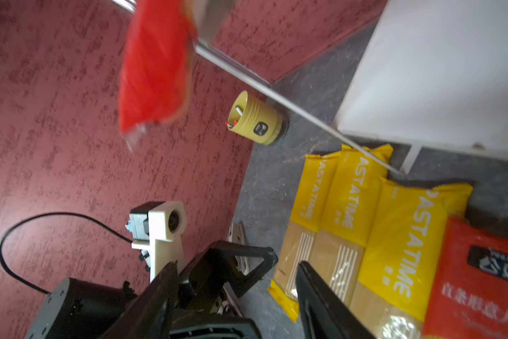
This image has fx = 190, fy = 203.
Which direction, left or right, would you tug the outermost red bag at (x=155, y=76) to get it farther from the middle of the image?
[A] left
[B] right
[A] left
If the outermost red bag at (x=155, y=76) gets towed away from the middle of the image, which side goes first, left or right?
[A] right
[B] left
[B] left
